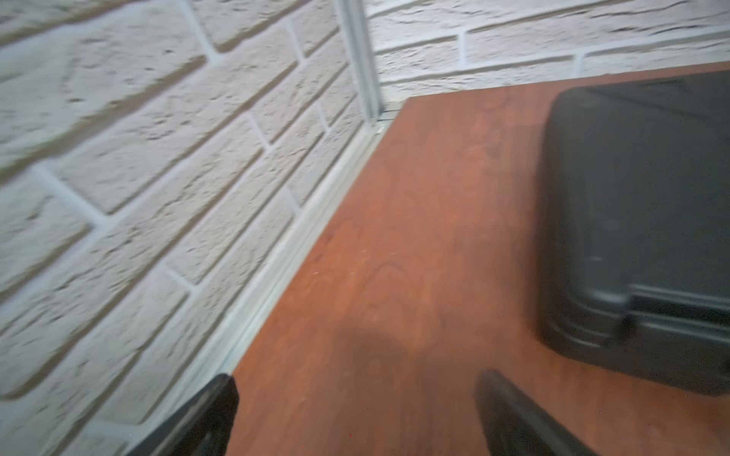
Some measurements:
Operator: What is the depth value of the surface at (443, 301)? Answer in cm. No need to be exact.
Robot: 19
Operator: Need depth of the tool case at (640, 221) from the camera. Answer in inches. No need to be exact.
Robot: 5
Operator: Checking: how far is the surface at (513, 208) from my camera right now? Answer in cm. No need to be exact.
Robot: 23
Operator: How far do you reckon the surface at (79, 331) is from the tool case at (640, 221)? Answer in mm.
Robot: 349
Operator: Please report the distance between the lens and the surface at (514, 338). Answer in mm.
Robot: 160
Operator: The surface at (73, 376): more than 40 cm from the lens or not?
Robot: no
